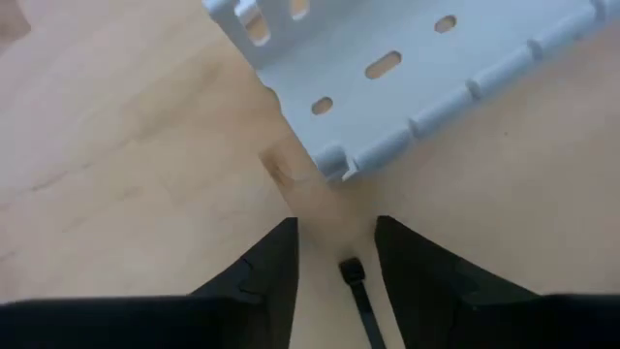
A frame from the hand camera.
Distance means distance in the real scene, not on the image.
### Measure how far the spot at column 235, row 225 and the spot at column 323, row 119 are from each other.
Best guess: 4.8 cm.

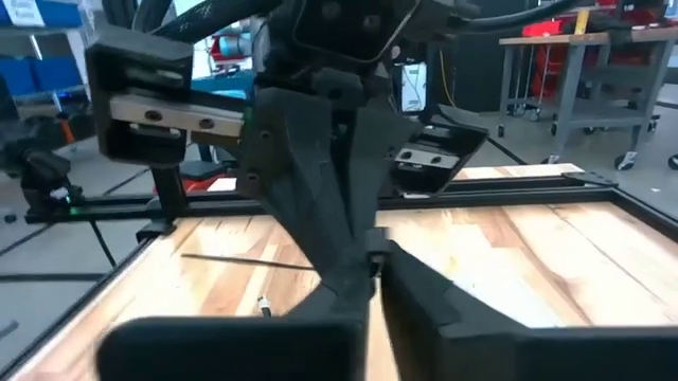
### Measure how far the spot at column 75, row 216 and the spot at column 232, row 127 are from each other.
Best guess: 63.7 cm.

